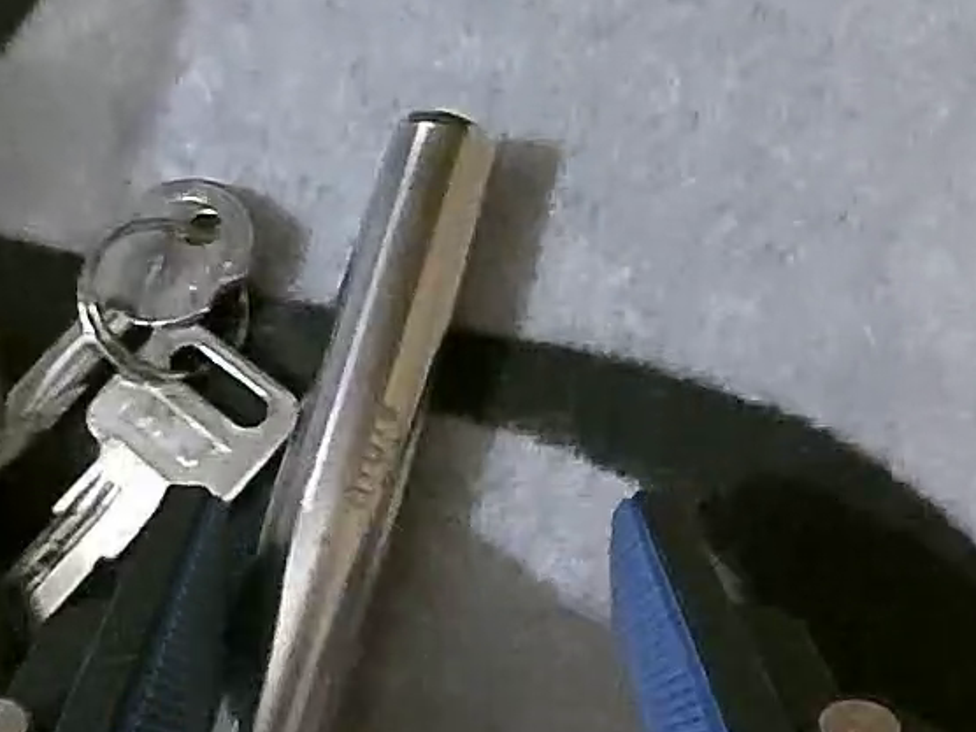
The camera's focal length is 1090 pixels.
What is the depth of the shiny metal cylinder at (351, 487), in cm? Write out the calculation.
Physical size ~ 1.5 cm
Edges: (280, 469), (402, 501)
Size in the image = sqrt((402 - 280)**2 + (501 - 469)**2) = 126 px
Depth = focal length * physical size / size in the image = 1090 * 1.5 / 126 = 13.0 cm
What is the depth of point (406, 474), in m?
0.132
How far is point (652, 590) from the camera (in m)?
0.098
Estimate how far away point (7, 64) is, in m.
0.171
